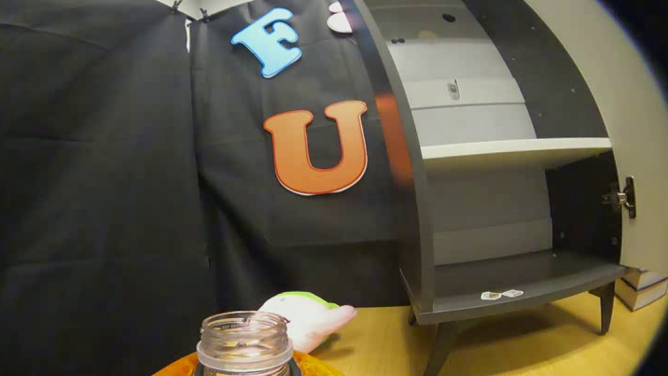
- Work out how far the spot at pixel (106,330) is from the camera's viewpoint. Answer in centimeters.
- about 50.6 cm
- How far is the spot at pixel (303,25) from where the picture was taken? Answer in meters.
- about 0.953 m
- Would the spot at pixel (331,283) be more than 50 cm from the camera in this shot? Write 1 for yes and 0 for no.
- 1
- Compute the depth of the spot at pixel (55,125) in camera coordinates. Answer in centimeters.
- about 48.9 cm
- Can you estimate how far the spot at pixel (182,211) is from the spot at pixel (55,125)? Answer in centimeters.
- about 46.7 cm
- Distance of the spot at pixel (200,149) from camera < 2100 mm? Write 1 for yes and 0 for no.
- 1
